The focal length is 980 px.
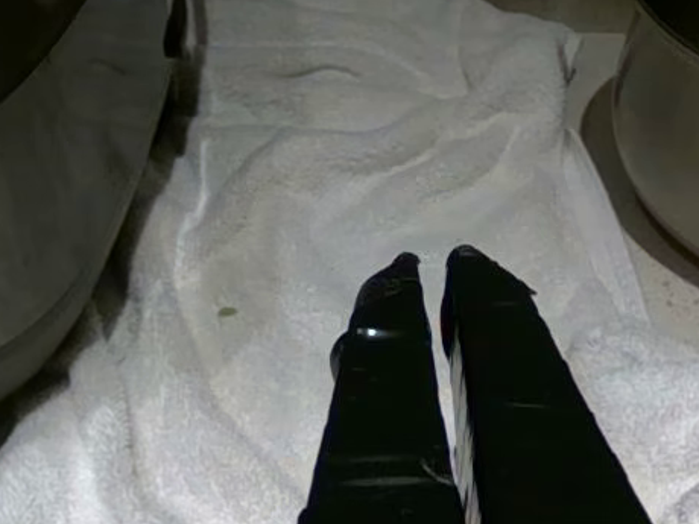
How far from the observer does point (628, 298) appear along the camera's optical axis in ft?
1.467

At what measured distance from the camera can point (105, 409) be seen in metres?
0.390

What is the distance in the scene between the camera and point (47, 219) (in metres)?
0.341

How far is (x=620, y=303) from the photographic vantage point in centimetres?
44.1

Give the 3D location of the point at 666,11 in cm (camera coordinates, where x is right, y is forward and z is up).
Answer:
(16.0, 49.9, 12.7)

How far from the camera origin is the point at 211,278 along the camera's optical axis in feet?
1.463

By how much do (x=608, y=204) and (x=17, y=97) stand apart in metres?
0.304

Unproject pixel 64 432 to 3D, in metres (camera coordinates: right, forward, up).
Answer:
(-0.113, 0.381, -0.067)

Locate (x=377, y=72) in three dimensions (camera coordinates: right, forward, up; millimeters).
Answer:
(15, 579, 111)

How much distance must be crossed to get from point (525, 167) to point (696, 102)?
0.119 meters

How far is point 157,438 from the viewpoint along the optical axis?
0.382 meters

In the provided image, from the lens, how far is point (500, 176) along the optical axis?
521mm

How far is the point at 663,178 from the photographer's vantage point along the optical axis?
0.459m

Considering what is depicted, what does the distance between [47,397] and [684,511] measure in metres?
0.248

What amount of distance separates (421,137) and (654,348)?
19.6cm

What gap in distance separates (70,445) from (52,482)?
0.017 m

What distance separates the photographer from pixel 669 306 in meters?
0.456
